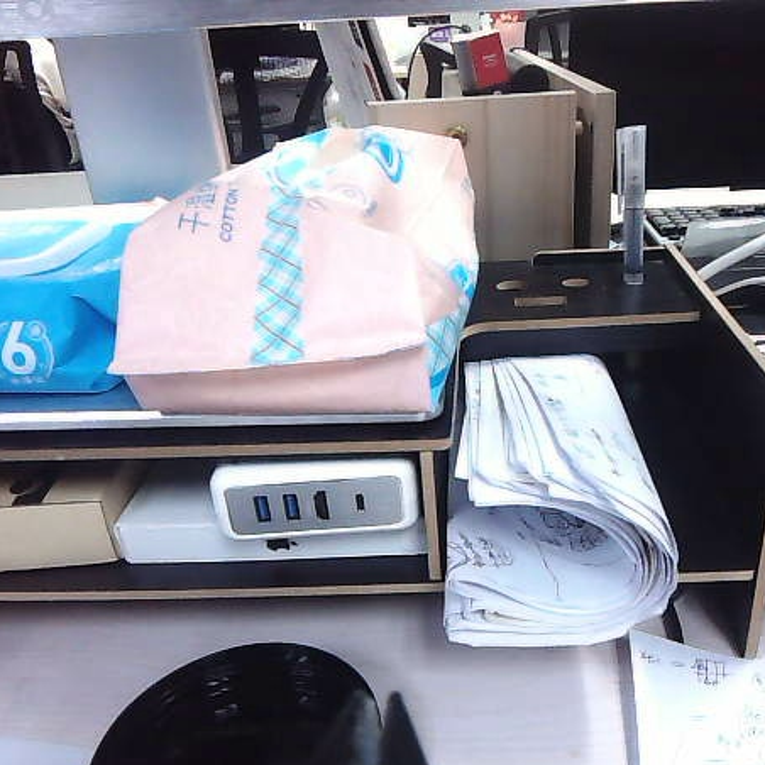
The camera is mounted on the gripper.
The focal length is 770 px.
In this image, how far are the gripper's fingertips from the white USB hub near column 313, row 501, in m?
0.207 meters

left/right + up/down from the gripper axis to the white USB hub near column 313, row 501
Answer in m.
0.049 meters left, 0.106 meters down

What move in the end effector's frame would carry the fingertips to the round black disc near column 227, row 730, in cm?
8.2 centimeters left, 18.3 centimeters down, 12.6 centimeters forward

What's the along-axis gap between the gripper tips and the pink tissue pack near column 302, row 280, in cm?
18.4 centimeters

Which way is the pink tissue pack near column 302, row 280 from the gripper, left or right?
left

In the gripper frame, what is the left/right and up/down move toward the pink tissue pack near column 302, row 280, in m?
0.047 meters left, 0.020 meters down

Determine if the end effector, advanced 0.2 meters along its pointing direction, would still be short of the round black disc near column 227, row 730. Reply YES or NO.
NO

